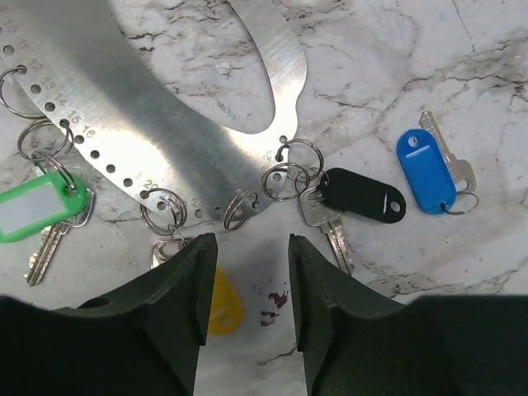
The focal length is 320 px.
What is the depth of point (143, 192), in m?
0.159
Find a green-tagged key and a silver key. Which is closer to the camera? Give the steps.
Green-tagged key: pixel (44, 201), depth ≈ 15.0 cm
Silver key: pixel (460, 171), depth ≈ 18.1 cm
Compare the depths: 15.0 < 18.1
Closer: green-tagged key
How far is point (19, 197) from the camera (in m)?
0.148
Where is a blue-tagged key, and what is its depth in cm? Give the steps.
Location: (426, 171)
Opposite edges: (408, 130), (443, 212)
Apparent span = √((443 − 408)² + (212 − 130)²) = 89 px
Physical span ≈ 4.9 cm
Distance = focal length × physical span ÷ apparent span = 320 × 4.9 ÷ 89 = 17.6 cm
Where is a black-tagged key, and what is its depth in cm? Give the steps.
Location: (355, 193)
Opposite edges: (321, 182), (405, 209)
Apparent span = √((405 − 321)² + (209 − 182)²) = 88 px
Physical span ≈ 4.8 cm
Distance = focal length × physical span ÷ apparent span = 320 × 4.8 ÷ 88 = 17.5 cm
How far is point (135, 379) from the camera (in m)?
0.068
